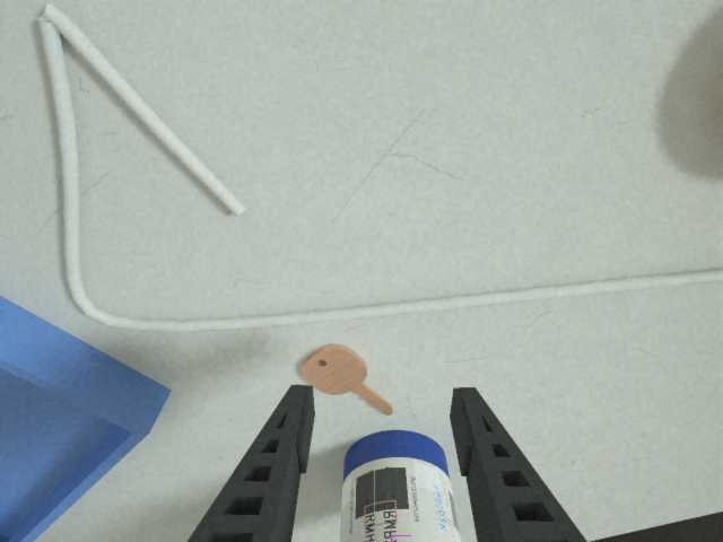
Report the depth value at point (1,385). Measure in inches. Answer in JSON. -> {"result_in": 7.5}
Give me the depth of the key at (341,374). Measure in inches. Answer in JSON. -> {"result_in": 7.2}
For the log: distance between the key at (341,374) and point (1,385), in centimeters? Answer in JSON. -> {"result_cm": 15.4}
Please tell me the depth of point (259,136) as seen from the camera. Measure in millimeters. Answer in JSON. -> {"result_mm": 133}
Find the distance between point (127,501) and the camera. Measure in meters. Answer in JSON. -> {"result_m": 0.244}
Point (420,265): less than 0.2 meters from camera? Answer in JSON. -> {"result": true}
